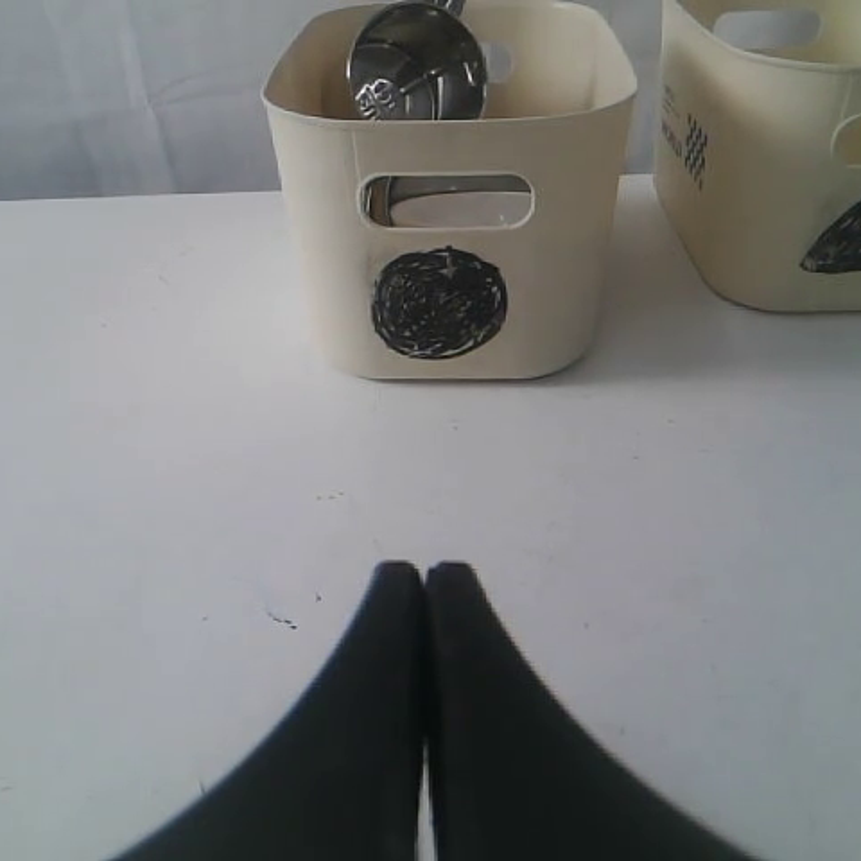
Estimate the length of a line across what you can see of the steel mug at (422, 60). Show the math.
Actual span ≈ 7.4 cm
Edge pixels: (348, 60), (485, 60)
Span in pixels = 485 - 348 = 137 px
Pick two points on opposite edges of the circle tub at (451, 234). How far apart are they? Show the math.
Actual span ≈ 15.6 cm
Edge pixels: (284, 190), (616, 190)
Span in pixels = 616 - 284 = 332 px
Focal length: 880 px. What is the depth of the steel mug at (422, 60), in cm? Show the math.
Distance from the camera = focal length × actual span / span in pixels = 880 × 7.4 / 137 = 47.5 cm
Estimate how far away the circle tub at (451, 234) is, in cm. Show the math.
Distance from the camera = focal length × actual span / span in pixels = 880 × 15.6 / 332 = 41.3 cm
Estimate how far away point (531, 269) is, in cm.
41.8
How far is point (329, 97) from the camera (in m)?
0.531
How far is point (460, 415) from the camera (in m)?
0.445
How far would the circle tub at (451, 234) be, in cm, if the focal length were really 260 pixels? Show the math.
Distance from the camera = focal length × actual span / span in pixels = 260 × 15.6 / 332 = 12.2 cm
